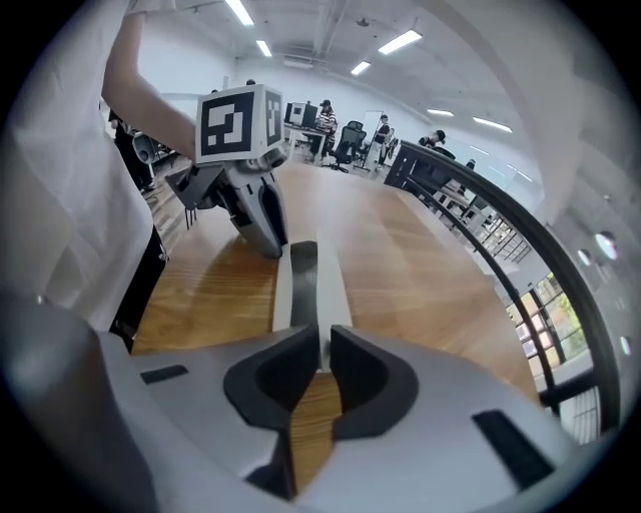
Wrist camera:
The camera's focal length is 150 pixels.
Tell me how far it is between the spot at pixel column 385, row 209 and the spot at pixel column 381, row 227.
A. 128 millimetres B. 59 millimetres C. 277 millimetres
A. 128 millimetres

What distance is the spot at pixel column 317, row 120 from the camera at?
A. 2576 millimetres B. 13508 millimetres C. 4475 millimetres D. 7775 millimetres
A. 2576 millimetres

I need to know if the spot at pixel column 316, row 130 is closer than 1000 millimetres to the camera.
A. Yes B. No
B. No

Let me know the depth of the spot at pixel column 297, row 281.
A. 172 millimetres B. 376 millimetres
A. 172 millimetres

